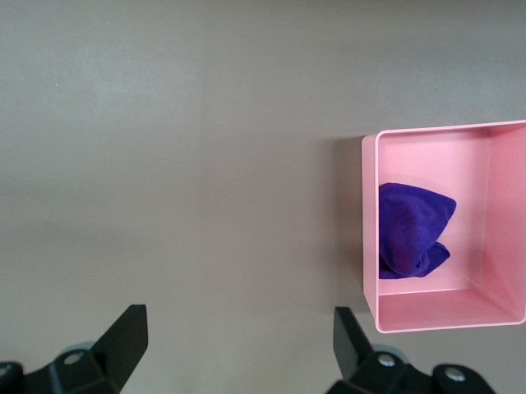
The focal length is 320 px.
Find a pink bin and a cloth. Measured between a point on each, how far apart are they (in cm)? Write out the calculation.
Pink bin: at (369, 213), depth ≈ 51.6 cm
Cloth: at (411, 230), depth ≈ 51.4 cm
Offset across the image ≈ 7.3 cm
Depth offset = 51.6 − 51.4 = 0.2 cm
Straight-line distance = √(offset across the image² + depth offset²) = √(7.3² + 0.2²) = 7.3 cm
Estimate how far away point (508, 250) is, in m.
0.525
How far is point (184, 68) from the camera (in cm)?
52.1
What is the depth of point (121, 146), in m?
0.548
